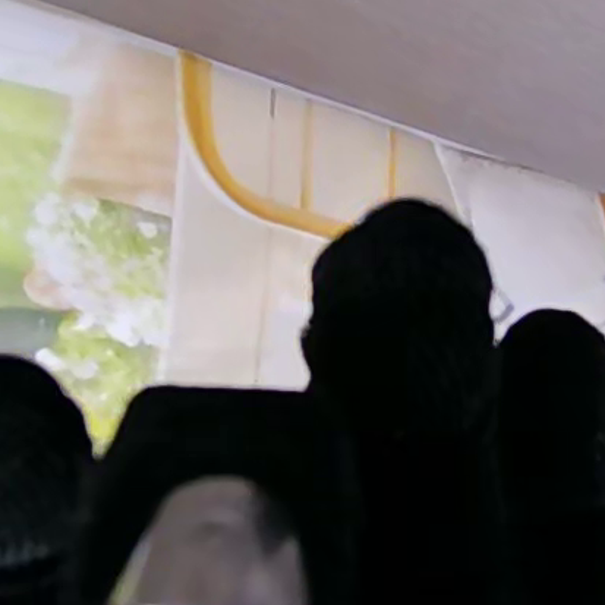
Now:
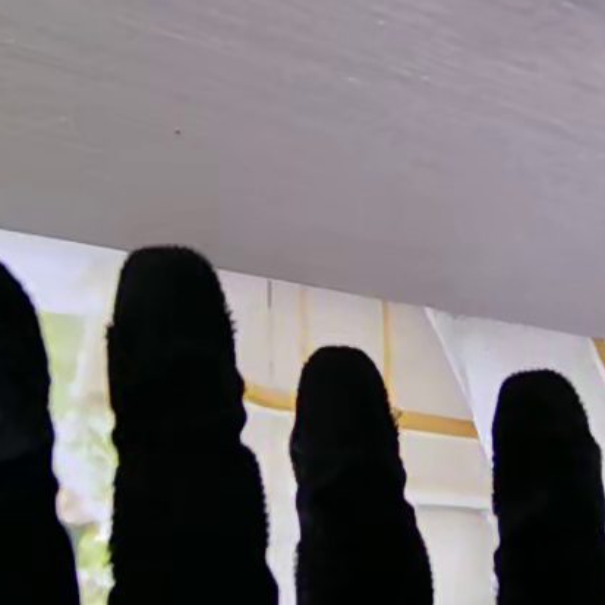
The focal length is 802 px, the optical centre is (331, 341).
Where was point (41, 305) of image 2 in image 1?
[22, 77]
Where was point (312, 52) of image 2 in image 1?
out of view
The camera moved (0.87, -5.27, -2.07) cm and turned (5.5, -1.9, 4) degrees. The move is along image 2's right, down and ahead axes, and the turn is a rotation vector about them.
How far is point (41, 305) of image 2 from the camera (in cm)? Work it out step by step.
Match in image 1: (22, 77)
Lens distortion: small
With the camera's turn undone = (22, 77) rotated by (-5.5, 1.9, -4) degrees = (45, 183)
Shift in y = 183 - 305 = -122 px
Pixels from centre = 183 - 341 = -158 px
Depth = (focal length · move down - pixels from centre · move ahead) / shift = (802 · (-5.27) - (-158) · (-2.07)) / (-122) = (-4226.54 - 327.06) / (-122) = -4553.6 / (-122) = 37.3 cm
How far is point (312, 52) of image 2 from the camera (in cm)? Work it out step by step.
Match in image 1: out of view, so can't triangulate
Depth by eye ≈ 22.2 cm
